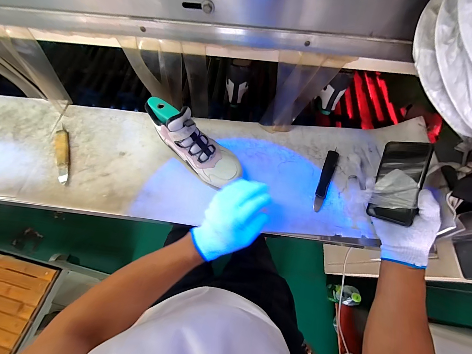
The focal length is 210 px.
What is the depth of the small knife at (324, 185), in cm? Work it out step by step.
Edges: (335, 150), (314, 211)
True span across the view ≈ 15.9 cm
Apparent span = sqrt((335 - 314)^2 + (211 - 150)^2) = 65 px
Distance = focal length * true span / apparent span = 210 * 15.9 / 65 = 51.4 cm
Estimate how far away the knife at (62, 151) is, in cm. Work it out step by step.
Edges: (61, 125), (65, 184)
True span across the view ≈ 15.3 cm
Apparent span = sqrt((65 - 61)^2 + (184 - 125)^2) = 59 px
Distance = focal length * true span / apparent span = 210 * 15.3 / 59 = 54.5 cm
